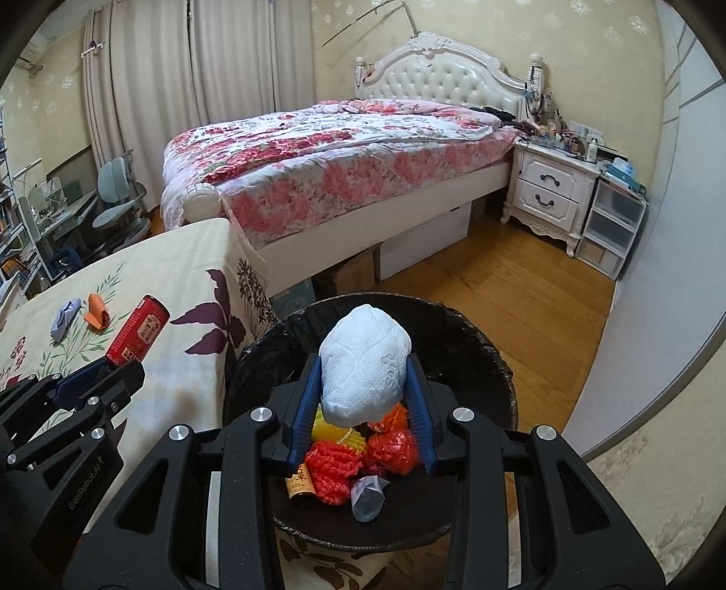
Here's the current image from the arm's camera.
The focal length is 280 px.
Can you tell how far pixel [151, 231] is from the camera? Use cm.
189.7 cm.
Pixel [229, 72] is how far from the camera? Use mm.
1886 mm.
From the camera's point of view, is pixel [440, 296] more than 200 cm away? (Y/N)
N.
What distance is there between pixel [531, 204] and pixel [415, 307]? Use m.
1.511 m.
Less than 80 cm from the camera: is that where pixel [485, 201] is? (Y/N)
N.
